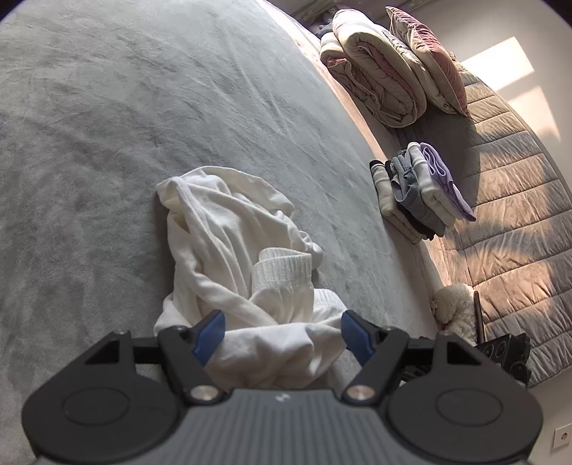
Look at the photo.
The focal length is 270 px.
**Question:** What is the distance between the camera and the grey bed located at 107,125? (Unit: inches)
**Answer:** 7.3 in

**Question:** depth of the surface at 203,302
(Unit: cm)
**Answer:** 15.7 cm

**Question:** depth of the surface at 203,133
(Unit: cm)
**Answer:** 26.9 cm

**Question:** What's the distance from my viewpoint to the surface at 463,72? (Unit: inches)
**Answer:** 38.7 in

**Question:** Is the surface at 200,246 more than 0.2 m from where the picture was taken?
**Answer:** nope

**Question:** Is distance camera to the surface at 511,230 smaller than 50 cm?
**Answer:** nope

